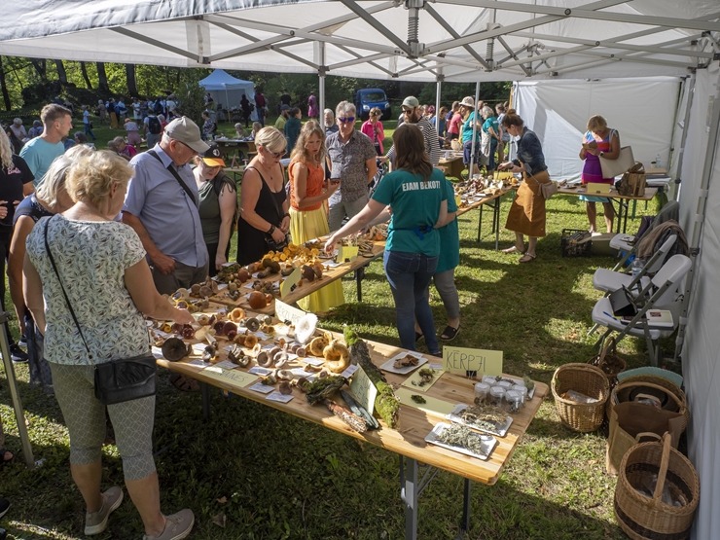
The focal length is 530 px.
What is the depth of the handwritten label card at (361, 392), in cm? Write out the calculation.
Endpoints: (358, 364), (372, 414)
Physical size ≈ 21.0 cm
Size in pixels = sqrt((372 - 358)^2 + (414 - 364)^2) = 52 px
Depth = focal length * physical size / size in pixels = 530 * 21.0 / 52 = 214.0 cm
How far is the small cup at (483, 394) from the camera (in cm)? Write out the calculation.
Endpoints: (480, 382), (480, 404)
Physical size ≈ 9.3 cm
Size in pixels = 404 - 382 = 22 px
Depth = focal length * physical size / size in pixels = 530 * 9.3 / 22 = 224.0 cm
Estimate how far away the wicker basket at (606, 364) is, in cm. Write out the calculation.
Endpoints: (612, 336), (611, 387)
Physical size ≈ 37.0 cm
Size in pixels = sqrt((612 - 611)^2 + (387 - 336)^2) = 51 px
Depth = focal length * physical size / size in pixels = 530 * 37.0 / 51 = 384.5 cm
